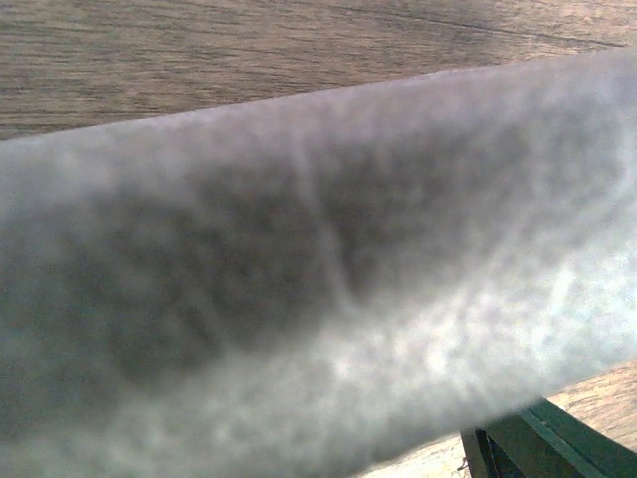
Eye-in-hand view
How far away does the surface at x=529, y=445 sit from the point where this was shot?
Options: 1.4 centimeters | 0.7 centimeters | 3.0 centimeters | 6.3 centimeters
6.3 centimeters
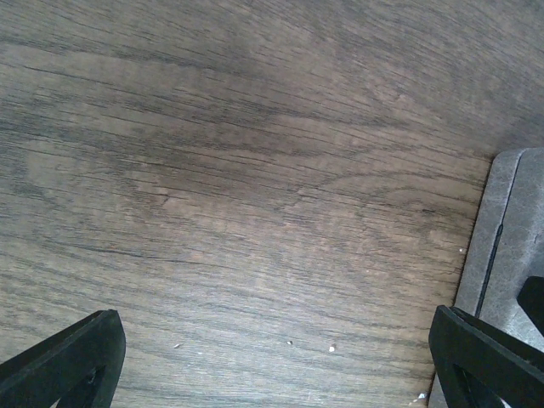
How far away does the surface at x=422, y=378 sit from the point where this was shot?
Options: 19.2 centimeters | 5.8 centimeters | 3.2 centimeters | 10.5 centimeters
19.2 centimeters
